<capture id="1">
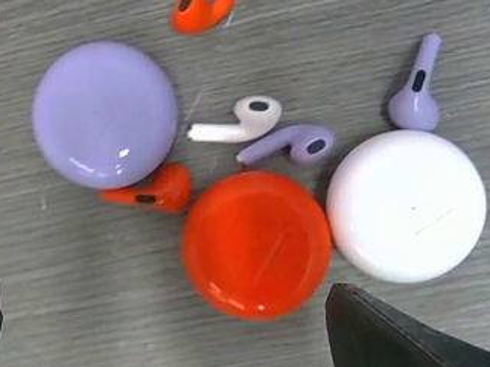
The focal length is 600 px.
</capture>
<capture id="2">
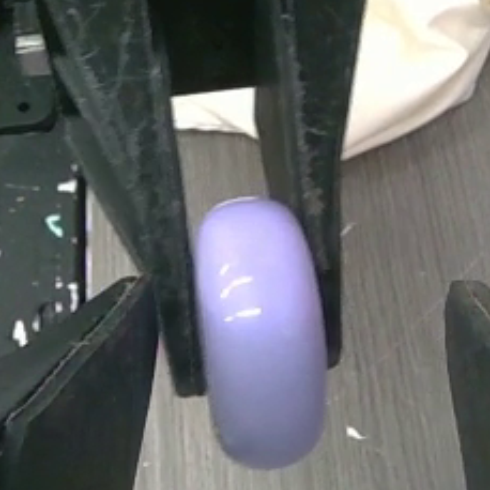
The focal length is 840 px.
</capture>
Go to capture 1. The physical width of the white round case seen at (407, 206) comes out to 0.05 m.
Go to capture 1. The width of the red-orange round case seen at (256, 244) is 0.05 m.
